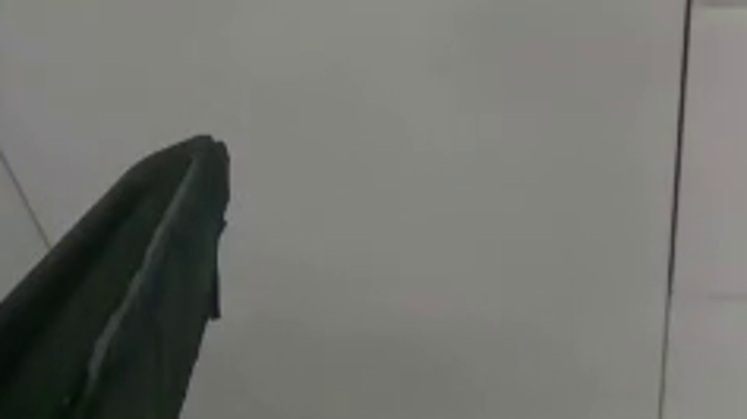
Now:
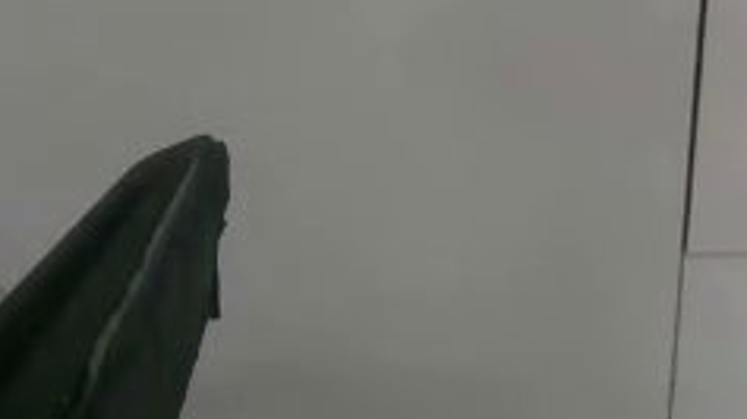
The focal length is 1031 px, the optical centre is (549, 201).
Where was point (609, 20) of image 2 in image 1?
[607, 115]
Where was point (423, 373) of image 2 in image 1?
[449, 394]
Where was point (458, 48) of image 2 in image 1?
[484, 137]
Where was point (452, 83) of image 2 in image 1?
[478, 163]
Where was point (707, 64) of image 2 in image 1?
[686, 148]
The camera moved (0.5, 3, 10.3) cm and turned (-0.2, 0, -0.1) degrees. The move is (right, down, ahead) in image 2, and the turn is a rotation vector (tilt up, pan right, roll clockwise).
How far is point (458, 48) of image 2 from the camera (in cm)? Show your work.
Same point in image 1: (484, 137)
Lens distortion: small
Corrected for the turn = (484, 137) rotated by (0.2, 0, 0.1) degrees = (484, 133)
Parallax in y = 133 - 48 = 85 px
Pixels from centre = 133 - 201 = -68 px
Depth = (focal length * move down - pixels from centre * move ahead) / parallax = (1031 * 3 - (-68) * 10.3) / 85 = (3093 - (-700.4)) / 85 = 3793.4 / 85 = 44.6 cm
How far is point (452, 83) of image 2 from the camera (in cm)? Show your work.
Same point in image 1: (478, 163)
Lens distortion: small
Corrected for the turn = (478, 163) rotated by (0.2, 0, 0.1) degrees = (478, 159)
Parallax in y = 159 - 83 = 76 px
Pixels from centre = 159 - 201 = -42 px
Depth = (focal length * move down - pixels from centre * move ahead) / parallax = (1031 * 3 - (-42) * 10.3) / 76 = (3093 - (-432.6)) / 76 = 3525.6 / 76 = 46.4 cm
